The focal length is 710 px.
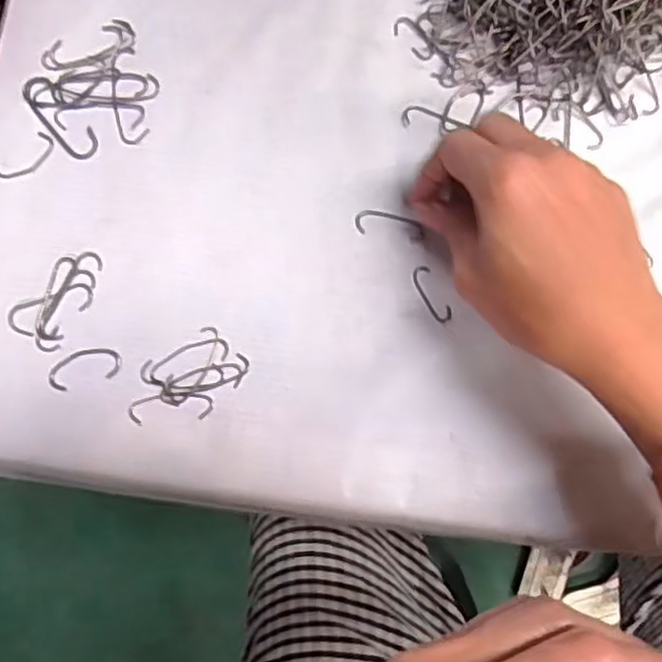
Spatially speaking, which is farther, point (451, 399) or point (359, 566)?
point (359, 566)

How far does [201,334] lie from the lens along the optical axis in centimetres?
34.7

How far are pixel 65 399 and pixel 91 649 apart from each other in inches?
37.18

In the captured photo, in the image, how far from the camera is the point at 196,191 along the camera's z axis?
364mm

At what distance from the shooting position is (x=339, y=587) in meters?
0.448

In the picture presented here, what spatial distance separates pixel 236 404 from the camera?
0.340 meters

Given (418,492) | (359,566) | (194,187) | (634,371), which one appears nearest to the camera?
(634,371)

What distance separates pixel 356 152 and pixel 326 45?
62mm

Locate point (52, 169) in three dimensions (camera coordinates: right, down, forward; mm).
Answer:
(-145, -84, 369)

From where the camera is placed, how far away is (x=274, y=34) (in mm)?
373

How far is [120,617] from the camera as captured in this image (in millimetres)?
1123

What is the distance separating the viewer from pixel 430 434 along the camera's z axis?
331 millimetres

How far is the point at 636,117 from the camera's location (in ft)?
1.141

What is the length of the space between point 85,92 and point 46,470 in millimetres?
196

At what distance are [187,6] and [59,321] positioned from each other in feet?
0.593

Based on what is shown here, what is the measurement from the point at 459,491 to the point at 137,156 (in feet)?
0.767

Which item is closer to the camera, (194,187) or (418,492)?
(418,492)

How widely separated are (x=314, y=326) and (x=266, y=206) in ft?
0.220

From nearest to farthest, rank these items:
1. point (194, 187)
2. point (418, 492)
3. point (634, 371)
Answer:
point (634, 371), point (418, 492), point (194, 187)

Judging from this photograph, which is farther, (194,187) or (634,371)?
(194,187)

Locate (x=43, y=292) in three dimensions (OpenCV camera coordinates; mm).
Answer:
(-144, -19, 355)

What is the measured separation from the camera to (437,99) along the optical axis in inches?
14.17

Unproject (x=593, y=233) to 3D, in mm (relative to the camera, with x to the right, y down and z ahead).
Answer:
(97, -36, 261)
